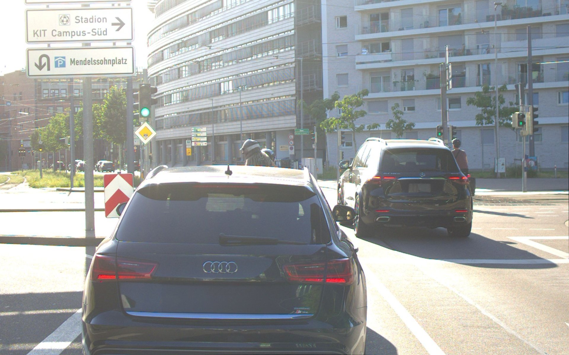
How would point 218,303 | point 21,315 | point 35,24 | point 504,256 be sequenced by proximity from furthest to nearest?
point 35,24 > point 504,256 > point 21,315 > point 218,303

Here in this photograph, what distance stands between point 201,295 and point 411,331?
3473 mm

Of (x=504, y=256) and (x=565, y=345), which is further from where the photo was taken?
(x=504, y=256)

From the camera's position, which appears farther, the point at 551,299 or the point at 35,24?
the point at 35,24

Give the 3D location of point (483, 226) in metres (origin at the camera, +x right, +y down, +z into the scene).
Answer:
(4.04, 1.06, 20.47)

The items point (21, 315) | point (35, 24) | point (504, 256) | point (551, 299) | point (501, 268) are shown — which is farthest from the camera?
point (35, 24)

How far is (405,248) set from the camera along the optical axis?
16438 millimetres

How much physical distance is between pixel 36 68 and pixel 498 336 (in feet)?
39.9

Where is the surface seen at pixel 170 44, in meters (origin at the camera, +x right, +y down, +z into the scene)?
(-2.04, -2.35, 18.57)

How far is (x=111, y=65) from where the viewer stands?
1850 centimetres

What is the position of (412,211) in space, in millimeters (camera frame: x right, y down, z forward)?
(2146, 618, 16823)

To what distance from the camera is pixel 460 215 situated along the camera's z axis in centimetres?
1686

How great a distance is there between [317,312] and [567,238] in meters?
13.0

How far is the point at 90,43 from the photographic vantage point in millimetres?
18526

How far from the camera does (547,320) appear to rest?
9412mm

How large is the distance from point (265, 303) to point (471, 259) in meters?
9.31

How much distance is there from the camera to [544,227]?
20287 millimetres

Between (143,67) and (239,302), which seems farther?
(143,67)

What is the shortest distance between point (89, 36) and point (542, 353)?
12.4 m

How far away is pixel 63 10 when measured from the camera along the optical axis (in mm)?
18479

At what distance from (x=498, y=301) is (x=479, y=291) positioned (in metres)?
0.69

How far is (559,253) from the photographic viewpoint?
15.6 metres

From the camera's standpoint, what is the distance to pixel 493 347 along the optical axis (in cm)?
825
